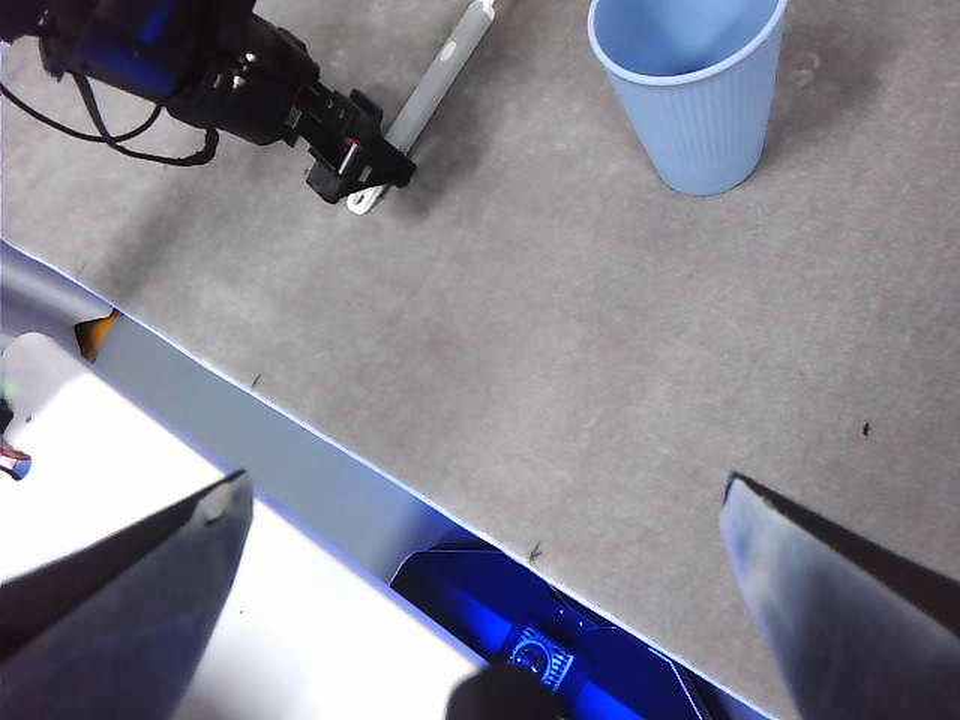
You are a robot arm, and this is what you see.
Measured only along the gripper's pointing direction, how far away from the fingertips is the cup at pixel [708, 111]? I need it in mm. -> about 193 mm
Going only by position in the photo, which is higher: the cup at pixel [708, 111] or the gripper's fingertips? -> the cup at pixel [708, 111]
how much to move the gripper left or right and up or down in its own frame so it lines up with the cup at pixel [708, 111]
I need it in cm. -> right 9.3 cm / up 6.6 cm
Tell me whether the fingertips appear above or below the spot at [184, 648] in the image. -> above
